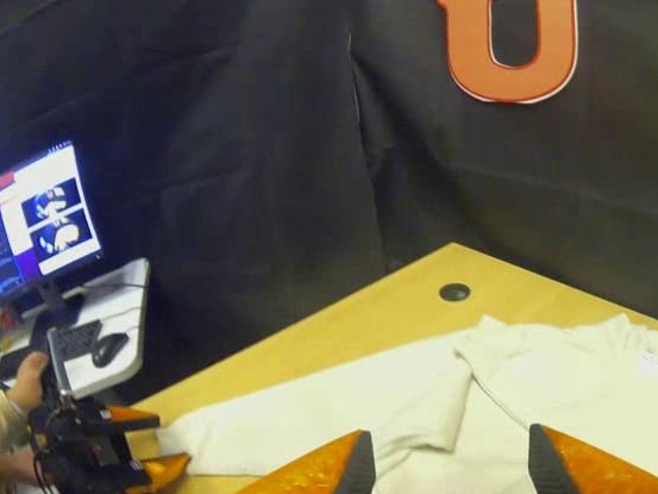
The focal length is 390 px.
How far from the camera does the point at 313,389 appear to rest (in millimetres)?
491

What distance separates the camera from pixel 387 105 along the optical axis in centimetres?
84.1

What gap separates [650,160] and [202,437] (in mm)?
739

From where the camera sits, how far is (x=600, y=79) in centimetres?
39.4

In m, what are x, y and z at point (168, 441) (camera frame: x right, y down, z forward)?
(-0.243, 0.279, 0.428)

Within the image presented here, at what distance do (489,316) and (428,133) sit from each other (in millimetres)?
455

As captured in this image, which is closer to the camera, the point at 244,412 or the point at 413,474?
the point at 413,474

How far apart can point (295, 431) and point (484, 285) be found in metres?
0.43

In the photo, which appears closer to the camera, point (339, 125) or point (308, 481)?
point (308, 481)

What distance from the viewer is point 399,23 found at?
2.306ft

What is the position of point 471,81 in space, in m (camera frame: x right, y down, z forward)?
(0.239, -0.355, 0.615)

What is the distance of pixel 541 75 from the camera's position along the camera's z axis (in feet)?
1.58

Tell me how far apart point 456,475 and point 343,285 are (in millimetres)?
815

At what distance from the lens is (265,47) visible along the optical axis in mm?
807

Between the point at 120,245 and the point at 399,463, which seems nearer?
the point at 399,463

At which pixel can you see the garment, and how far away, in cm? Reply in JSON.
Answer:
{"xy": [589, 407], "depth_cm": 32.6}

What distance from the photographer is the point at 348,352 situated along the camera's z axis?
556 mm

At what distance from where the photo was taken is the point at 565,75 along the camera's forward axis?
1.449 feet
